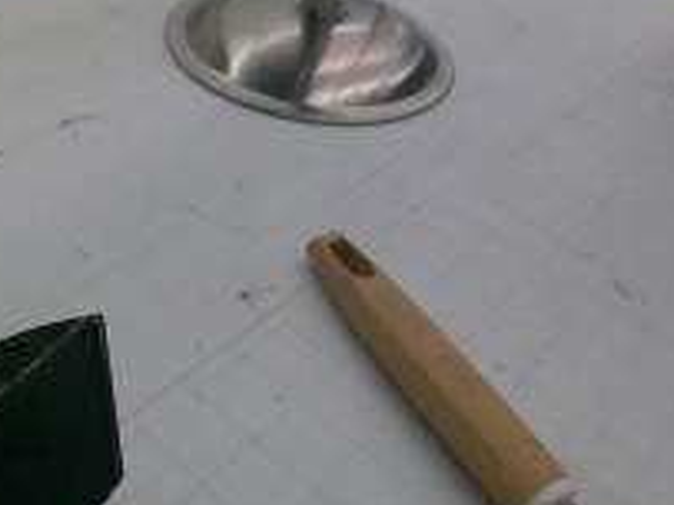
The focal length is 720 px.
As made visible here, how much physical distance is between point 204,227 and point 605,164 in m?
0.199

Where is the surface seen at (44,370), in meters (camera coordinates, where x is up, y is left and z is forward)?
(-0.012, 0.030, 0.076)

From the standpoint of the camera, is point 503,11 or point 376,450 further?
point 503,11

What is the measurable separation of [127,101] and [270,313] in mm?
136

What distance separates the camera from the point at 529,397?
231 millimetres

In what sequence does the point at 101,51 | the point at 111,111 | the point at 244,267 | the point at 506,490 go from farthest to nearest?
the point at 101,51, the point at 111,111, the point at 244,267, the point at 506,490

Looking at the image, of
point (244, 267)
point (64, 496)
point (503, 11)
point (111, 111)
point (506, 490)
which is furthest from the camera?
point (503, 11)

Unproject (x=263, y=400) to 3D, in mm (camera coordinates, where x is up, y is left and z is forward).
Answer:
(-45, 22, 216)

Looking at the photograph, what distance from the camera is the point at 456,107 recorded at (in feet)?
1.195

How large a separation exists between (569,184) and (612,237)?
1.47 inches

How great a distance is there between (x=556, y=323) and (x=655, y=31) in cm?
31.9

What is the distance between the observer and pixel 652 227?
314 millimetres

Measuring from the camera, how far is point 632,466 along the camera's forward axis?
0.216 m

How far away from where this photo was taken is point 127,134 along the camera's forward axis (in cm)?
30.5

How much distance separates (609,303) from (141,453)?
0.178m

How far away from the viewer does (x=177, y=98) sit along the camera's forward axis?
332 millimetres

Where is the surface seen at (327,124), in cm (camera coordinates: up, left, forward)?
(5.8, 0.4, 33.4)

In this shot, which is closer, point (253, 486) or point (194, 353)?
point (253, 486)

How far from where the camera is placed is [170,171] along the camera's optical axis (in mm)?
292

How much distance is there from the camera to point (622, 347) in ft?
0.835

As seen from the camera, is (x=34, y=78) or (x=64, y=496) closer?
(x=64, y=496)

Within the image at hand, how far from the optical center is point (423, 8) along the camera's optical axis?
44.8cm

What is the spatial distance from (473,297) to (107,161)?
0.151 m
